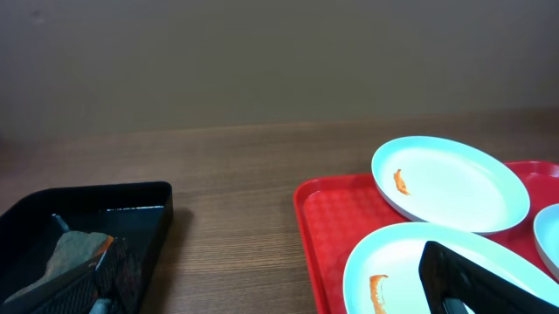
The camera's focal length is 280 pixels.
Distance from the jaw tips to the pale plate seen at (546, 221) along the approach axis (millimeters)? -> approximately 182mm
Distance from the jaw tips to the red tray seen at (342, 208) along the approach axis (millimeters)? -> approximately 230mm
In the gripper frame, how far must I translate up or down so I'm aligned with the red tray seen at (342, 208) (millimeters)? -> down by 148mm
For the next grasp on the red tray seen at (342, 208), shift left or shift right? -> right
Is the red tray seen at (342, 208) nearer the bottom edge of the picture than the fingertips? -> no
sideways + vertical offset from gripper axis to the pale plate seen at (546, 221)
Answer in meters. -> right by 0.299m; down by 0.131m
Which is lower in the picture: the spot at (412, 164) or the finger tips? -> the finger tips
